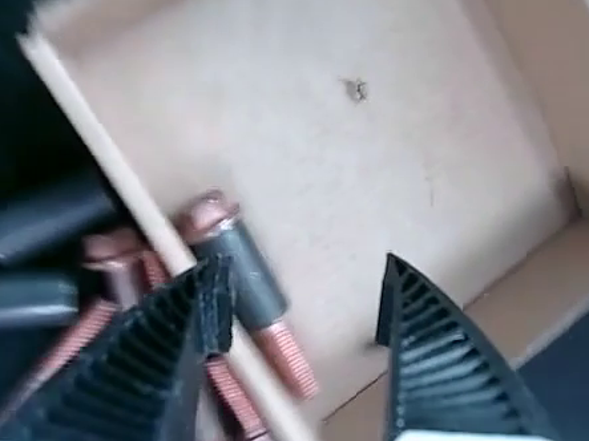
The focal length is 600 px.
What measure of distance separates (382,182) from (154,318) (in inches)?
5.40

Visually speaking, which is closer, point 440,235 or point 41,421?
point 41,421

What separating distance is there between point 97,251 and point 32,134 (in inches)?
1.69

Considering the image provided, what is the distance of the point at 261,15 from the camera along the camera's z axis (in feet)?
0.672

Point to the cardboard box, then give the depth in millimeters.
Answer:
[472,69], 238 millimeters

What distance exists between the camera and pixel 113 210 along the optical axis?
0.186 m

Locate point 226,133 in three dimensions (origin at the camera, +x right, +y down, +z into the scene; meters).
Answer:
(-0.023, -0.030, 0.206)

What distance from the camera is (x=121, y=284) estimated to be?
0.186 meters

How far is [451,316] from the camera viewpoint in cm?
11.0

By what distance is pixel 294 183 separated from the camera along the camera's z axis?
0.709 ft

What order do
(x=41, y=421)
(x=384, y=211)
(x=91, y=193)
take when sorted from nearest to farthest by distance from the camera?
(x=41, y=421)
(x=91, y=193)
(x=384, y=211)

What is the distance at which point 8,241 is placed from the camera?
0.177 meters

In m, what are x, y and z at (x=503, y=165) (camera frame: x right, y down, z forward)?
(0.084, -0.022, 0.247)

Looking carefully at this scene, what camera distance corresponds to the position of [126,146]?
0.194 m

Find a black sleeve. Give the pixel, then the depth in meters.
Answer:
(250,276), 0.198 meters

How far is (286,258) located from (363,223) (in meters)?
0.033

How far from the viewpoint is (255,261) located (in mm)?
200

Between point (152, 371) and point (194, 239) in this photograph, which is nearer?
point (152, 371)

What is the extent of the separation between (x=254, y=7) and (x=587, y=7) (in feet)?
0.367
